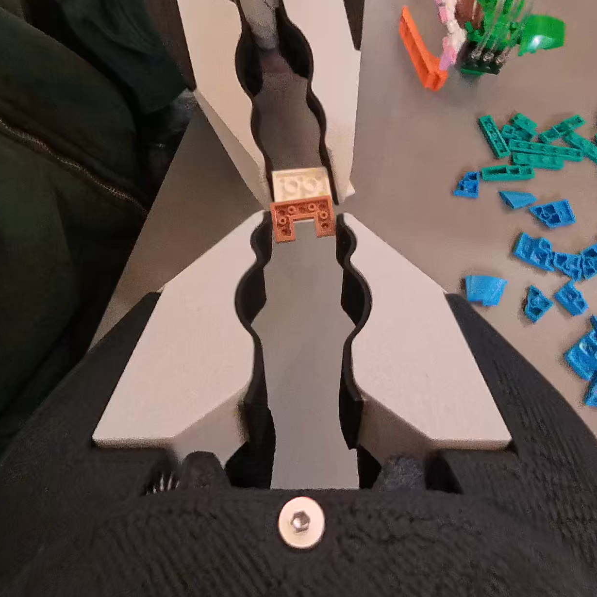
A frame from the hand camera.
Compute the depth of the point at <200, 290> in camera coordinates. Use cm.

Around 9.7 cm.

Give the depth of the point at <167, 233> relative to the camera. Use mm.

Approximately 251 mm.

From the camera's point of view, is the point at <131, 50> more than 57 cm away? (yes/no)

No

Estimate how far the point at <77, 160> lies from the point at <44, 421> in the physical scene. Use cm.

It comes to 22.6 cm.

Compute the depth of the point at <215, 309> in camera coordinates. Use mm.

About 91 mm.

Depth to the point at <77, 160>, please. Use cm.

The depth is 24.3 cm.

